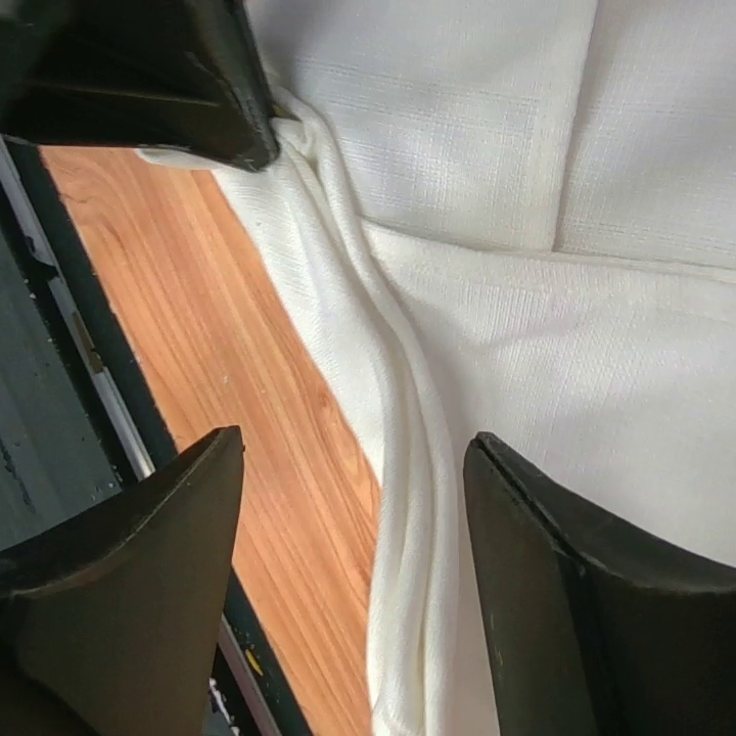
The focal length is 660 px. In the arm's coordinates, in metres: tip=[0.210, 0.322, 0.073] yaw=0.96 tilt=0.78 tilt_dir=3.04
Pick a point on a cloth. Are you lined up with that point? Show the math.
Cloth: at (635, 259)
Going straight down, the gripper lands at: (434, 384)
Gap right in the picture ≈ 0.053 m
Gap up in the picture ≈ 0.038 m
Picture right, in the arm's axes = (cos(yaw), sin(yaw)) = (cos(0.96), sin(0.96)) = (0.574, 0.819)
Picture up, in the arm's axes = (-sin(yaw), cos(yaw)) = (-0.819, 0.574)
Move = gap right × picture right + gap up × picture up = 0.053 × (0.574, 0.819) + 0.038 × (-0.819, 0.574) = (-0.001, 0.065) m
Goal = tip + move = (0.210, 0.322) + (-0.001, 0.065) = (0.209, 0.387) m
Distance to move = √((-0.001)² + 0.065²) = 0.065 m
Lined up (within 0.02 m)? 0.065 ≥ 0.02, so no
